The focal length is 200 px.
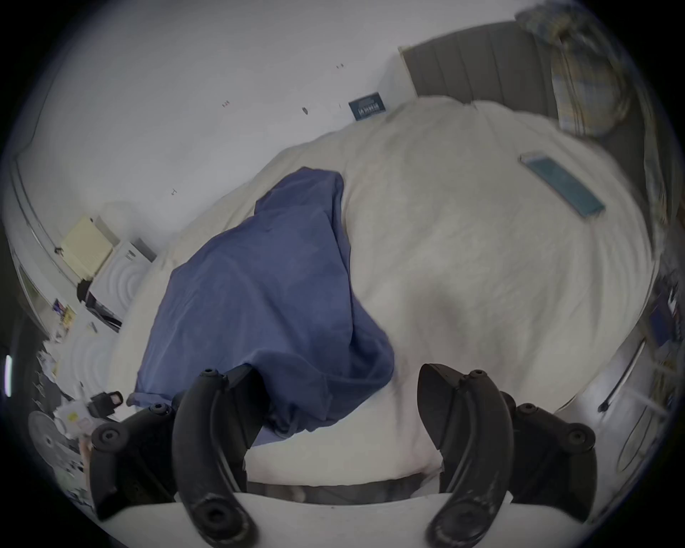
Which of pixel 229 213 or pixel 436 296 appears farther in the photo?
pixel 229 213

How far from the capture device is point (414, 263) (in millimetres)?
210

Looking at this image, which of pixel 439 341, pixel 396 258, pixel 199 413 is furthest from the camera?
pixel 396 258

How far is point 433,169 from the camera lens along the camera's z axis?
292mm

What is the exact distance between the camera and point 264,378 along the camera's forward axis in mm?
87

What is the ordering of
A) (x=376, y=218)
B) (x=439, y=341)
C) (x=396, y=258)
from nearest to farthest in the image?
(x=439, y=341)
(x=396, y=258)
(x=376, y=218)

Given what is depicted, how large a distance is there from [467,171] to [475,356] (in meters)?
0.274

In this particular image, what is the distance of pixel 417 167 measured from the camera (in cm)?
31.3

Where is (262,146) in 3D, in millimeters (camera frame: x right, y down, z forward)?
(-445, -706, 924)

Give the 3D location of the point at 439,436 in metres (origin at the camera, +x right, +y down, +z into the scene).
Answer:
(0.040, 0.068, 0.060)

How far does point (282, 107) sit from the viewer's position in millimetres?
790

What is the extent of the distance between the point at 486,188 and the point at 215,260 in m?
0.505

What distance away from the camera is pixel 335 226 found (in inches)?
11.49

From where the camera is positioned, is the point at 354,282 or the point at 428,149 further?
the point at 428,149

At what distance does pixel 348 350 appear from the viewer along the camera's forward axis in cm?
17.2

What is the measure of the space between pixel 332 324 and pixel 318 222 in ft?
0.541

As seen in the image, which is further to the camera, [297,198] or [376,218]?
[297,198]

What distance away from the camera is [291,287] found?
248 mm

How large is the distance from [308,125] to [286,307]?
1.068 m

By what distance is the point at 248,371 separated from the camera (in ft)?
0.257

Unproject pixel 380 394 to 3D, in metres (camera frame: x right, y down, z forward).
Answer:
(0.032, 0.102, 0.150)

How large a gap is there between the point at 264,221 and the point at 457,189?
1.138 ft

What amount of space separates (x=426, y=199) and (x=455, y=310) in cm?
16.7
